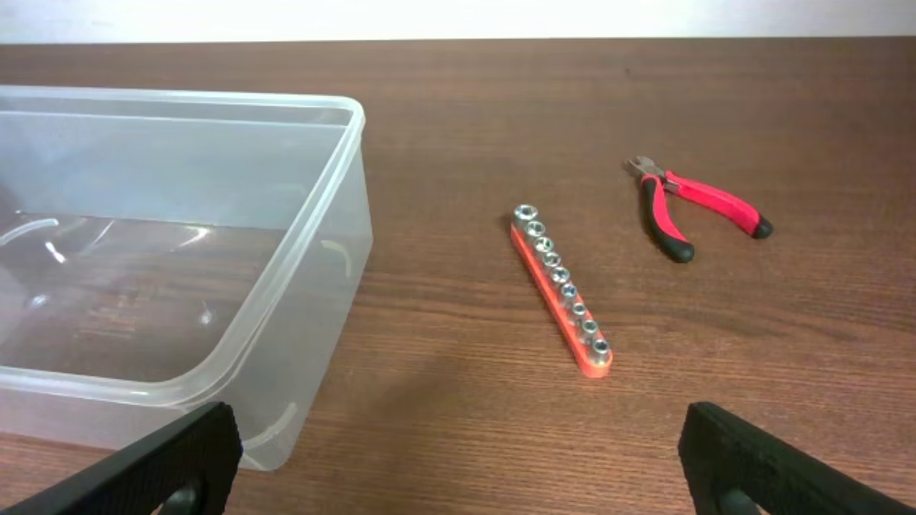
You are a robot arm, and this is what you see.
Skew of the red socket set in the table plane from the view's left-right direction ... 76°
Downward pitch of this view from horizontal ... 46°
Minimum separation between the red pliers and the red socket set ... 7.2 cm
